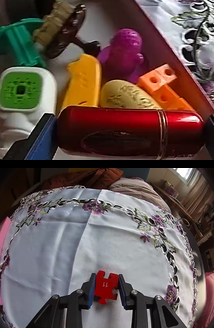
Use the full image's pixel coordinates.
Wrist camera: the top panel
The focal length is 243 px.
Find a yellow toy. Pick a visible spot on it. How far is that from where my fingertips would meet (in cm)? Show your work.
Where the fingertips would meet: pixel (130, 113), depth ≈ 13.1 cm
Yellow toy: pixel (81, 82), depth ≈ 20.9 cm
Forward = object depth − fingertip depth = 20.9 − 13.1 = 7.8 cm
Right of the fingertips ≈ -4.4 cm
Down from the fingertips ≈ -0.7 cm
Straight-line distance = √(forward² + right² + down²) = √(7.8² + (-4.4)² + (-0.7)²) = 9.0 cm
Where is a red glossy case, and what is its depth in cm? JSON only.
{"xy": [131, 132], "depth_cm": 10.4}
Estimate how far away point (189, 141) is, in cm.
10.5
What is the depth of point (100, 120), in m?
0.11
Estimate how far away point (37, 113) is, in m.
0.17
